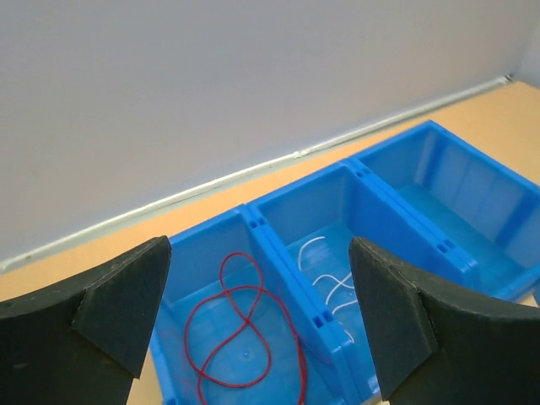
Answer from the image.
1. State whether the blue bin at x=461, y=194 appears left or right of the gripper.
right
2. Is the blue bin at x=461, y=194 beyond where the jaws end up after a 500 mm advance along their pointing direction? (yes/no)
No.
